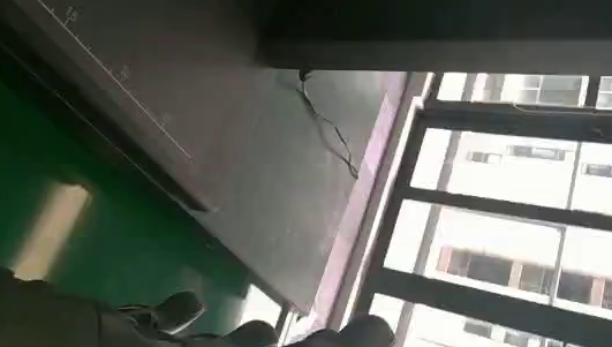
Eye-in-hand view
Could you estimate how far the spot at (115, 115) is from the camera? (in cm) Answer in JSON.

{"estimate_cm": 32.2}

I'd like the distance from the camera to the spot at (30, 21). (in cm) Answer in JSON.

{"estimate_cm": 25.9}

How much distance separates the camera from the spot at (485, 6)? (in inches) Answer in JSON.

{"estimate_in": 15.3}

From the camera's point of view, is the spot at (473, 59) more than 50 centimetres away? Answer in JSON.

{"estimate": false}

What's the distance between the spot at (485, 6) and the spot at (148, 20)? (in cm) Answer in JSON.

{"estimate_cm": 24.6}

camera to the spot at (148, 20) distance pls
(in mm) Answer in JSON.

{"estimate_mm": 332}

